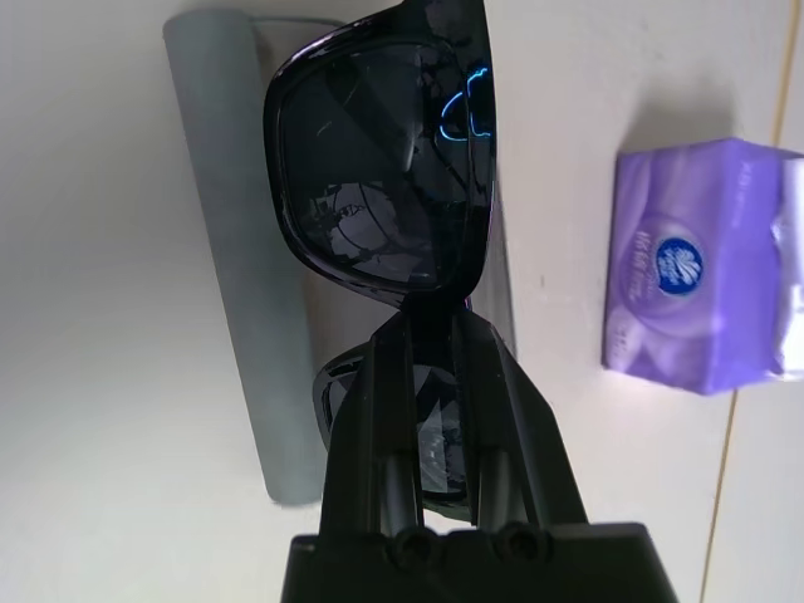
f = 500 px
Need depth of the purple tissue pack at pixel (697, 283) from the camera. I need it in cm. 22 centimetres
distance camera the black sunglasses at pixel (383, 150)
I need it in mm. 112 millimetres
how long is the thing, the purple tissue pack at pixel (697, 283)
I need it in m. 0.11 metres
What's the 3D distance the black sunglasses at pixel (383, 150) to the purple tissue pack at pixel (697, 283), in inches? 7 inches
